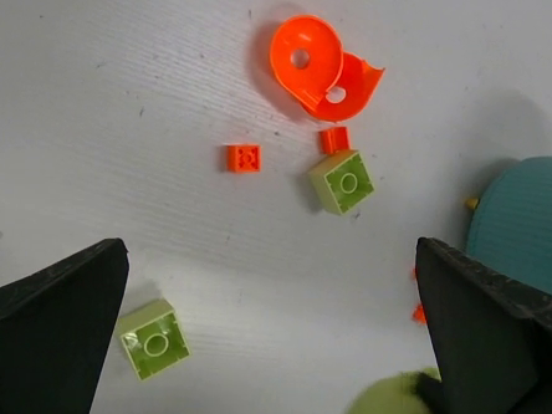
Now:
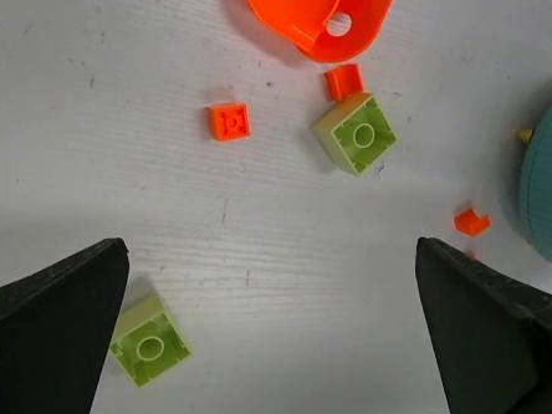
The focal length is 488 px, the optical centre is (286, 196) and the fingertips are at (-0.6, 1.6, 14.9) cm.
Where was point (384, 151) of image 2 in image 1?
[364, 198]
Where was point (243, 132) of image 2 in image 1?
[254, 167]
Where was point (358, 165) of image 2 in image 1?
[342, 207]
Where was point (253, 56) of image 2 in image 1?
[267, 110]
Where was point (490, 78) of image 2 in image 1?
[446, 154]
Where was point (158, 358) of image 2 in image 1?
[162, 354]
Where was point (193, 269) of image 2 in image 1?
[198, 280]
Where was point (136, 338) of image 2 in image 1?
[145, 334]
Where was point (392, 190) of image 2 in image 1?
[365, 235]
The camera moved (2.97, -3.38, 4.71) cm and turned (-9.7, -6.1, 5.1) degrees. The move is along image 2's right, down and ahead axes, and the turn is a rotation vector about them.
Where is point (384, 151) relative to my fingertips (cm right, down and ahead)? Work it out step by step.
Same point in image 1: (364, 198)
Lens distortion: small
Without the rotation = (364, 198) rotated by (9.7, 6.1, -5.1) degrees = (416, 104)
Shift in y = 104 - 151 = -47 px
Pixels from centre = 104 - 196 = -92 px
Depth = (focal length * move down - pixels from centre * move ahead) / shift = (488 * (-3.38) - (-92) * 4.71) / (-47) = (-1649.44 - (-433.32)) / (-47) = -1216.12 / (-47) = 25.9 cm
Right of the camera = (x - centre x) * depth / focal length = (384 - 286) * 25.9 / 488 = 5.2 cm
Down from the camera = (y - centre y) * depth / focal length = (151 - 196) * 25.9 / 488 = -2.4 cm
Offset = (right, down, depth) - fingertips = (5.2, -2.4, 25.9) - (-0.6, 1.6, 14.9) = (5.8, -4.0, 11.0) cm
If I closed now, would that point be between the fingertips? no
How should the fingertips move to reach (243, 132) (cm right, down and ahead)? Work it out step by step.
Same point in image 1: (254, 167)
Lens distortion: small
Without the rotation = (254, 167) rotated by (9.7, 6.1, -5.1) degrees = (300, 83)
Shift in x = 300 - 243 = 57 px
Pixels from centre = 300 - 286 = 14 px
Depth = (focal length * move right - pixels from centre * move ahead) / shift = (488 * 2.97 - 14 * 4.71) / 57 = (1449.36 - 65.94) / 57 = 1383.42 / 57 = 24.3 cm
Right of the camera = (x - centre x) * depth / focal length = (243 - 286) * 24.3 / 488 = -2.1 cm
Down from the camera = (y - centre y) * depth / focal length = (132 - 196) * 24.3 / 488 = -3.2 cm
Offset = (right, down, depth) - fingertips = (-2.1, -3.2, 24.3) - (-0.6, 1.6, 14.9) = (-1.5, -4.8, 9.4) cm
If I closed now, would that point be between the fingertips? no
